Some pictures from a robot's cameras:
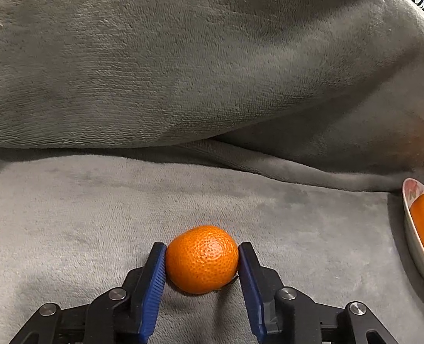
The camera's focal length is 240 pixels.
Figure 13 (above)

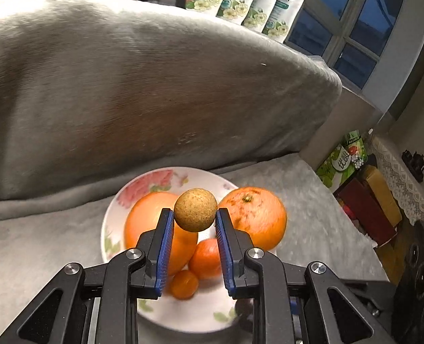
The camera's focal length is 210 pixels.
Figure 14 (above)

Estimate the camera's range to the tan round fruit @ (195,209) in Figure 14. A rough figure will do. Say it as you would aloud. one hundred fourteen millimetres
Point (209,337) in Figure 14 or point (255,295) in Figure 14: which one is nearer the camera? point (255,295) in Figure 14
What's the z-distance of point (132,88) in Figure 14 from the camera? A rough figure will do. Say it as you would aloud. one hundred thirty-five millimetres
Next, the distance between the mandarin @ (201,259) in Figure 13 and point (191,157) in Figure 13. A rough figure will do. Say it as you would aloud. ninety-three millimetres
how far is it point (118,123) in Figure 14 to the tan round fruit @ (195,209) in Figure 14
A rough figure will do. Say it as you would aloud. ninety-seven millimetres
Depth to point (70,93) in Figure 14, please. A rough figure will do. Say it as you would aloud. one hundred eleven millimetres
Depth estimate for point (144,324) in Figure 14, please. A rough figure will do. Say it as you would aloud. one hundred thirty-nine millimetres
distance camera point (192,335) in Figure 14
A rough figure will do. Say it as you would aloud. one hundred forty-six millimetres
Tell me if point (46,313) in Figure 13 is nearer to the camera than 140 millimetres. yes
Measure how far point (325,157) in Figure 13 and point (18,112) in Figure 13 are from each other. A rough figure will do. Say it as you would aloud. two hundred forty-seven millimetres
